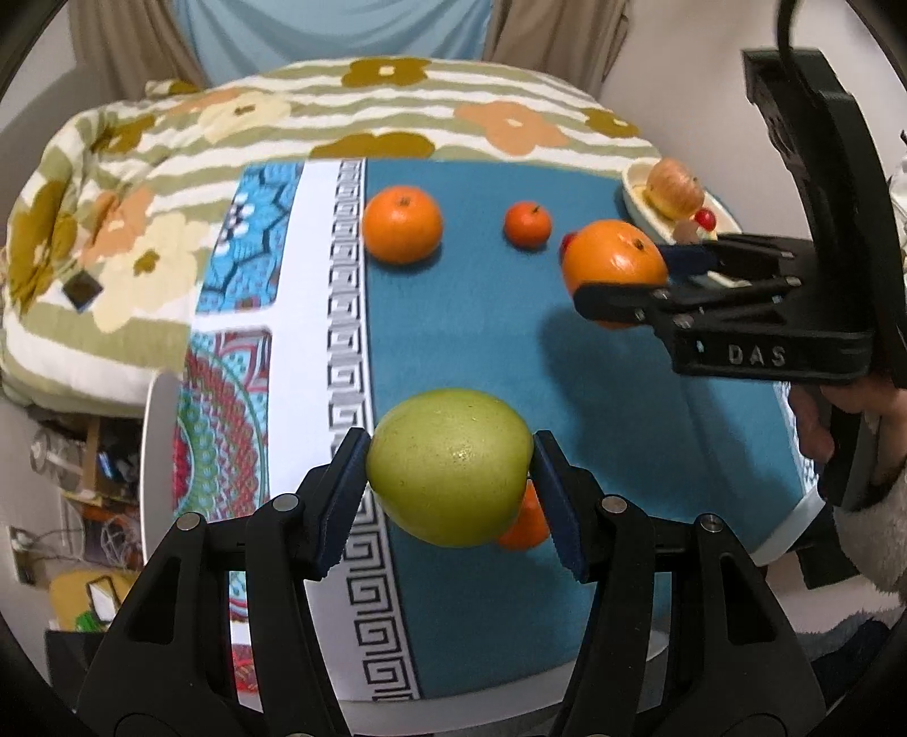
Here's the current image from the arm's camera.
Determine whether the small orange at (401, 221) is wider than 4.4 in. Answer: No
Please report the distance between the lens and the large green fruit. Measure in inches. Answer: Approximately 3.6 in.
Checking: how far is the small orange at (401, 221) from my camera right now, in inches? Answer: Estimated at 8.4 in.
